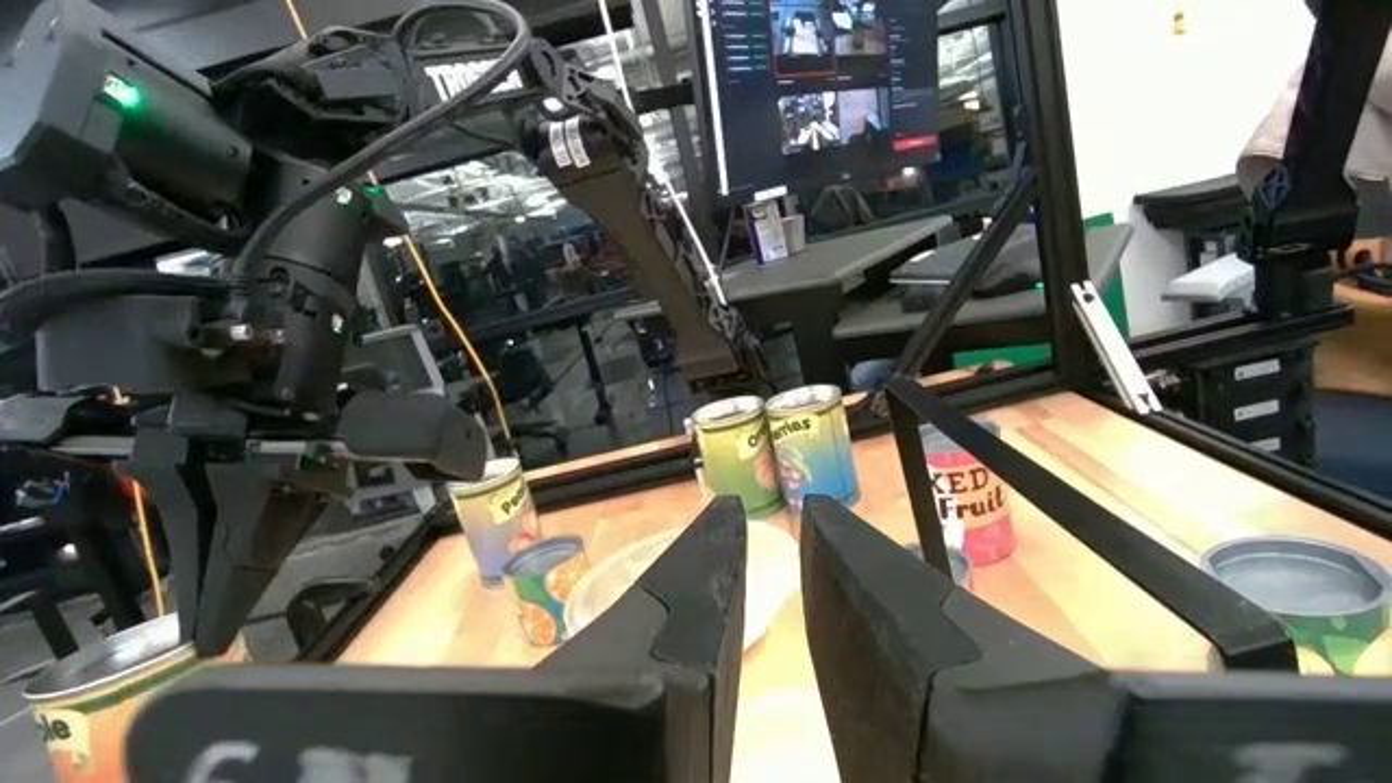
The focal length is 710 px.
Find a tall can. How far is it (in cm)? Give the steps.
Pixel: (727, 423)
Opposite edges: (702, 466), (773, 452)
Size in pixels = √((773 - 702)² + (466 - 452)²) = 72 px
Physical size ≈ 6.3 cm
Depth = focal length × physical size / size in pixels = 710 × 6.3 / 72 = 62.1 cm
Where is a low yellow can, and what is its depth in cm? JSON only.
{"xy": [90, 694], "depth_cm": 25.9}
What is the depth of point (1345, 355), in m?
1.136
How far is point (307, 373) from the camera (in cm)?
29.2
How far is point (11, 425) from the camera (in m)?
0.276
